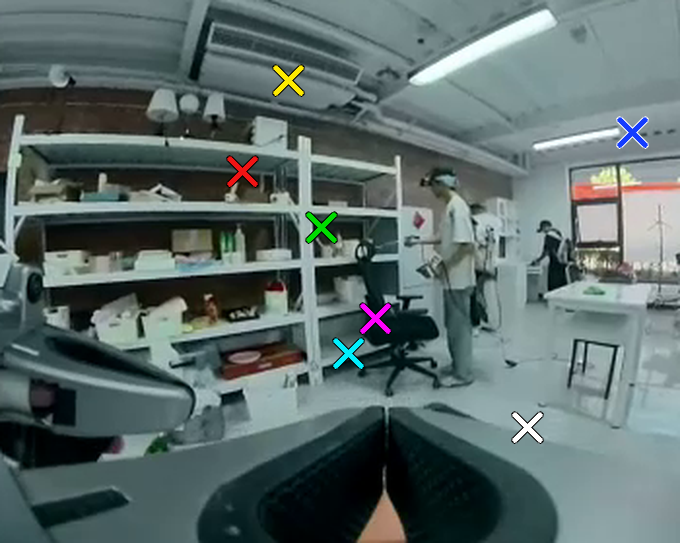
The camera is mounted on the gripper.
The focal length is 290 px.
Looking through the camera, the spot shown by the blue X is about 291 cm away.
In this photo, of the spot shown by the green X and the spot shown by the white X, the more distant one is the spot shown by the green X.
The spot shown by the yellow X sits 230 cm from the camera.
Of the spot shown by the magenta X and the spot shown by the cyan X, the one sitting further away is the spot shown by the cyan X.
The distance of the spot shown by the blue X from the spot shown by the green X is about 494 cm.
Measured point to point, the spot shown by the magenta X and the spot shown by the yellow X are 218 cm apart.
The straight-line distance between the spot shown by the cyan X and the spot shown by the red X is 195 cm.
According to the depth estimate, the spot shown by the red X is 264 cm from the camera.
